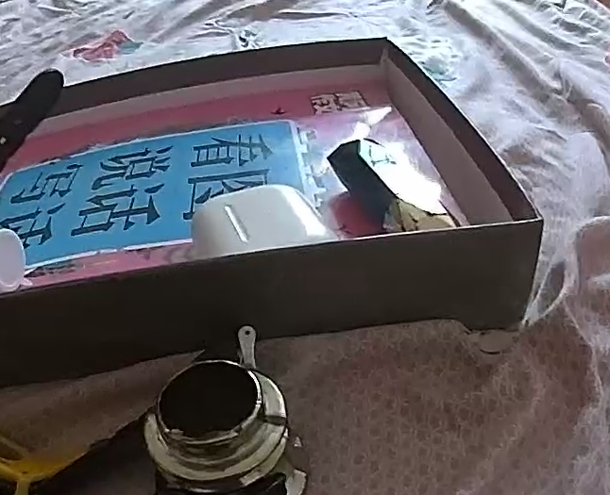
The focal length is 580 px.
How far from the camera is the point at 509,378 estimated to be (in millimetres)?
159

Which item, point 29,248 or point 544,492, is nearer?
point 544,492

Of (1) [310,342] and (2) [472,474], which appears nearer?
(2) [472,474]

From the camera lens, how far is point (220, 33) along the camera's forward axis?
0.536 meters

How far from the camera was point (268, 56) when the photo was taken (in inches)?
13.88

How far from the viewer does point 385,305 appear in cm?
17.4

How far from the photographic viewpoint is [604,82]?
40.3 centimetres

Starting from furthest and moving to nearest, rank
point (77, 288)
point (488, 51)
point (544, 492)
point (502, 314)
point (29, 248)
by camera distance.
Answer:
point (488, 51), point (29, 248), point (502, 314), point (77, 288), point (544, 492)

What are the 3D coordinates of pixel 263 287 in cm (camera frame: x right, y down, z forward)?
(-1.2, 1.1, 16.6)

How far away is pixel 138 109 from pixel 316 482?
0.938 ft

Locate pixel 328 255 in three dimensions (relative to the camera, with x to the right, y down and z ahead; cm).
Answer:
(0.6, 0.2, 16.3)

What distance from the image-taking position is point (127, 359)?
17.6 cm

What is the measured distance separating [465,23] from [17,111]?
44.9cm

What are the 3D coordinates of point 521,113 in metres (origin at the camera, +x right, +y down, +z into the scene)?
(0.134, -0.088, 0.337)

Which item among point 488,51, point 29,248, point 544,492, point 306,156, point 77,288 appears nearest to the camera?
point 544,492

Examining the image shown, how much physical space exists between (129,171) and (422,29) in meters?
0.336

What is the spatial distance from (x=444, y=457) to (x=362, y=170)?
0.116m

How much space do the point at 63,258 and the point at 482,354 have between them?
0.545 feet

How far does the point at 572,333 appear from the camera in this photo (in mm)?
158

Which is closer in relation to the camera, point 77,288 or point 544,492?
point 544,492

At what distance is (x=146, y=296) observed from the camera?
16.3 cm

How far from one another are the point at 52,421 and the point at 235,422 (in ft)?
0.241

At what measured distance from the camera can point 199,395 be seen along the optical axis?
0.136 m
